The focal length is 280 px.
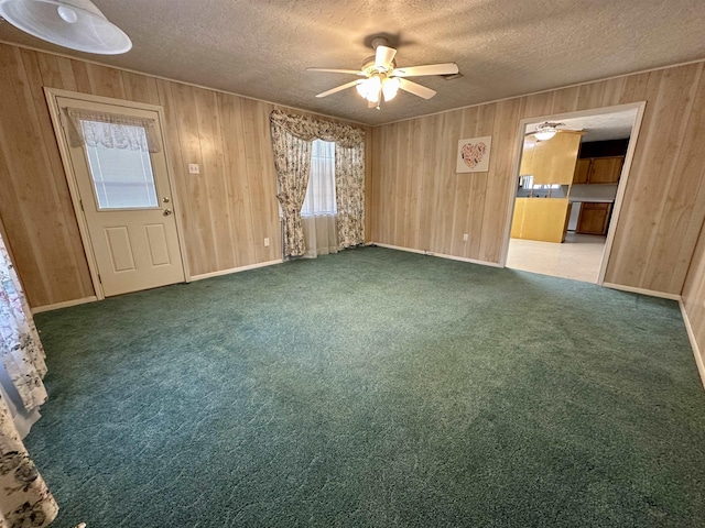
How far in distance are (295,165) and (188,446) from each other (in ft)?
12.9

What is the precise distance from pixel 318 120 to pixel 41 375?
173 inches

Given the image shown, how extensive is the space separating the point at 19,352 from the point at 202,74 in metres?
3.01

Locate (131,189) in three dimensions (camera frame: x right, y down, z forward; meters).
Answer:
(-2.48, -0.84, 3.16)

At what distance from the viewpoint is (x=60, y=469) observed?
1.25m

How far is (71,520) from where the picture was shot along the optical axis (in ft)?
3.44

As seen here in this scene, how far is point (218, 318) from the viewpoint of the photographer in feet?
8.79

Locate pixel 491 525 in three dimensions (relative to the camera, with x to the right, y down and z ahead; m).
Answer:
(0.51, 0.96, 1.03)

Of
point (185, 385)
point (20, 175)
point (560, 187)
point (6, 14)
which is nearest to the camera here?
point (6, 14)

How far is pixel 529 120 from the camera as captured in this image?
12.3 ft

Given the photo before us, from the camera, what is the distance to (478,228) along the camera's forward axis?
4.44 metres

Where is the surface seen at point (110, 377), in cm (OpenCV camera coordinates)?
(-160, 75, 186)

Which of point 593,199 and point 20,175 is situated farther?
point 593,199

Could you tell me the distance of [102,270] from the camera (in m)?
3.13

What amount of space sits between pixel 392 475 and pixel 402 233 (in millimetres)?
4633

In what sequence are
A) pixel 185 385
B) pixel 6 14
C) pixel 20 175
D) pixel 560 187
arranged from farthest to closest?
pixel 560 187 → pixel 20 175 → pixel 185 385 → pixel 6 14

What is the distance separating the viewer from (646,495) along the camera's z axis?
1135 millimetres

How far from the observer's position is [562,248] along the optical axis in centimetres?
589

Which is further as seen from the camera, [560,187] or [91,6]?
[560,187]

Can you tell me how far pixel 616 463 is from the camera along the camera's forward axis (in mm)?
1269

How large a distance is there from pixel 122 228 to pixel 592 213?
997cm

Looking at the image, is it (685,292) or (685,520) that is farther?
(685,292)

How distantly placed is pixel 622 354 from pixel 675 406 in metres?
0.54
